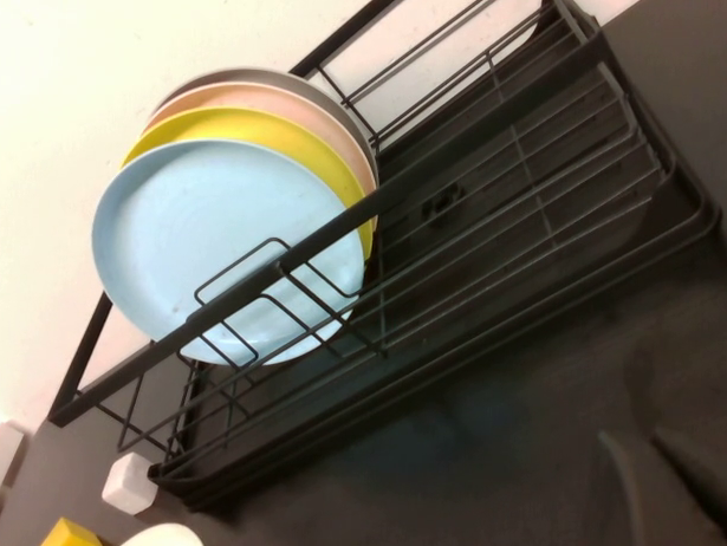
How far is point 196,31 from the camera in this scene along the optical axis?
0.62 meters

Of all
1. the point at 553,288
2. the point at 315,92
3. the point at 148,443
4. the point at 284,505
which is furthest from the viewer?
the point at 148,443

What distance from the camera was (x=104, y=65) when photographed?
631mm

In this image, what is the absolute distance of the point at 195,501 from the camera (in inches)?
21.34

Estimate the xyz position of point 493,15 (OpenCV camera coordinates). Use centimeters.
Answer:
(11.6, -22.9, 65.1)

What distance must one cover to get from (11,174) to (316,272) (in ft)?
1.17

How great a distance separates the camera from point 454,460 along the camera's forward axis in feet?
1.37

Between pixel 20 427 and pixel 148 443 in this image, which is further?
pixel 20 427

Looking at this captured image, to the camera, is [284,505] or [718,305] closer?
[284,505]

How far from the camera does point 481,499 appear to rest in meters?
0.39

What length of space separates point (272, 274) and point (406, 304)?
0.14 meters

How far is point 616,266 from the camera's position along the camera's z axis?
42.6 centimetres

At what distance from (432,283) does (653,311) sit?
17.0cm

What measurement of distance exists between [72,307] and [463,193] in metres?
0.47

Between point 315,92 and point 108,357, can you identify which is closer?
point 315,92

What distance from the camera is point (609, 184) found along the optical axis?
0.47 metres

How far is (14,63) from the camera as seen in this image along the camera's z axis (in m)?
0.62

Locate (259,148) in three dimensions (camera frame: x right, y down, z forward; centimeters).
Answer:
(-6.7, -8.0, 46.1)

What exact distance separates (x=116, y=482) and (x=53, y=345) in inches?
11.82

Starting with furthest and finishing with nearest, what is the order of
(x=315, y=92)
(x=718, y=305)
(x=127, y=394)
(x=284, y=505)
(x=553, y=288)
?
(x=127, y=394), (x=315, y=92), (x=553, y=288), (x=718, y=305), (x=284, y=505)

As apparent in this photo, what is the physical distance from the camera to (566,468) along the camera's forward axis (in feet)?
1.21

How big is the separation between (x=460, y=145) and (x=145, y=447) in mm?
422

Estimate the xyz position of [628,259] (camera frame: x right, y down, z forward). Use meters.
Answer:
(0.155, -0.008, 0.423)
